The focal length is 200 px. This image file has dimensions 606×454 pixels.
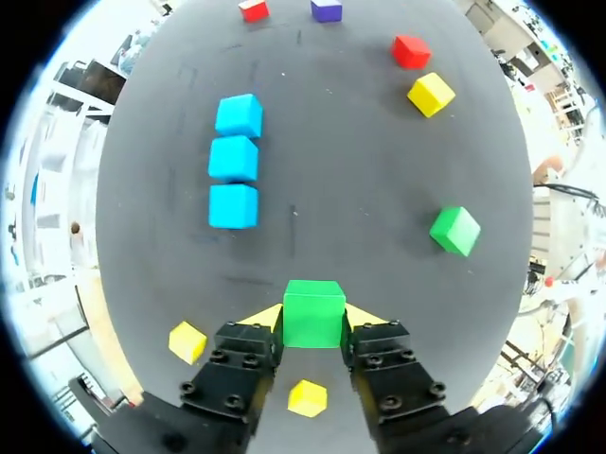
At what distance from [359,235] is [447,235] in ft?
0.240

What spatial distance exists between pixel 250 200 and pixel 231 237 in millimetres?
44

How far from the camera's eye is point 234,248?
167 mm

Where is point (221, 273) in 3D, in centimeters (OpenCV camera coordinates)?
(-8.5, 4.0, 16.9)

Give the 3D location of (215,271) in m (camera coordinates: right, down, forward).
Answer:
(-0.091, 0.038, 0.169)

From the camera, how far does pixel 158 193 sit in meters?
0.167

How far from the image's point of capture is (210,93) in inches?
6.20

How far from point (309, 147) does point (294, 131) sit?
0.064 ft

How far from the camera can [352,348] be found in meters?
0.069

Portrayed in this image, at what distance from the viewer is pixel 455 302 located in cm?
15.9

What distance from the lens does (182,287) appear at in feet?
0.566

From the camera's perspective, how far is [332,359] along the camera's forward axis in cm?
17.0

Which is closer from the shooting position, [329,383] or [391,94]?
[391,94]

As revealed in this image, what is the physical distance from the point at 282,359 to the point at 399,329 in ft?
0.495

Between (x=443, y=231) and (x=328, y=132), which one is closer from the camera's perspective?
(x=443, y=231)

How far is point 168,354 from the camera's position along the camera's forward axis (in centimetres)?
18.2

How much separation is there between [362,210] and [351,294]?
72 millimetres

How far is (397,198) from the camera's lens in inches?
6.16

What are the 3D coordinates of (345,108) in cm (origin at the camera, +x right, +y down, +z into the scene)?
(3.0, -11.0, 15.3)

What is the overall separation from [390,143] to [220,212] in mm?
151

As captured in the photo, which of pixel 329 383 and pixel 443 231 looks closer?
pixel 443 231
